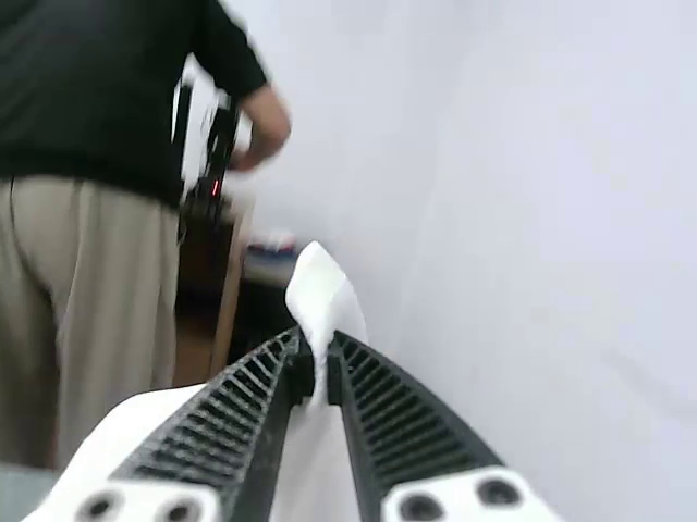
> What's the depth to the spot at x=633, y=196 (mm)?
668 millimeters.
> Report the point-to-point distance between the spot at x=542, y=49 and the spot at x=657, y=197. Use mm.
448 millimeters.
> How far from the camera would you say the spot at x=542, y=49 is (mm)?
943 millimeters.
